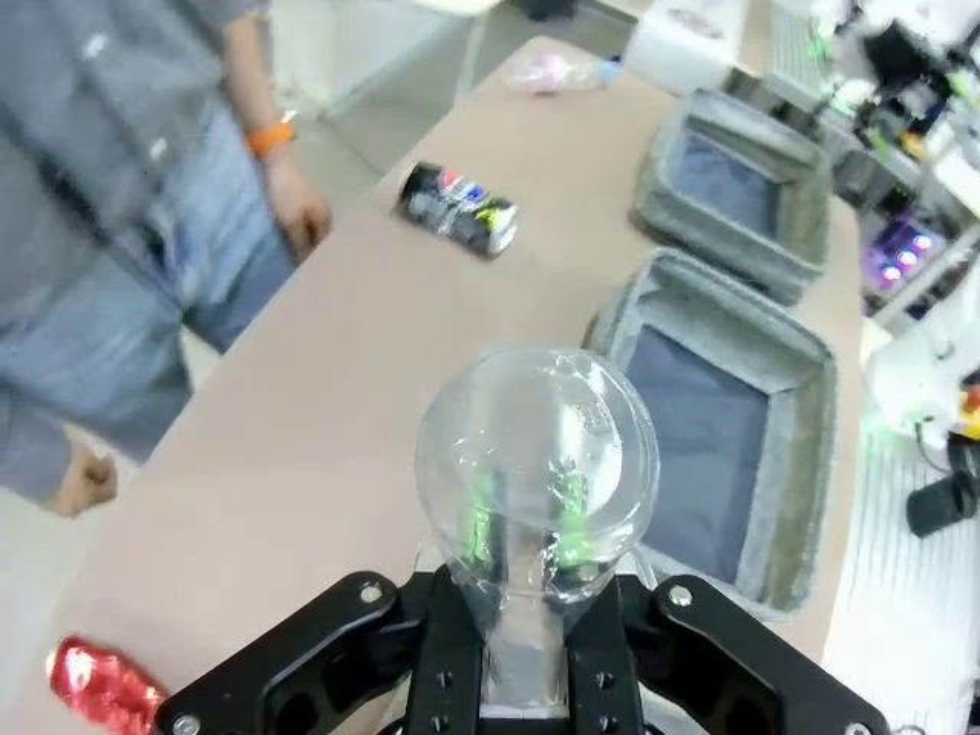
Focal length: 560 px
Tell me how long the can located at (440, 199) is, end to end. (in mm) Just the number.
117
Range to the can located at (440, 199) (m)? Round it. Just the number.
0.51
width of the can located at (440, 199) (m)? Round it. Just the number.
0.06
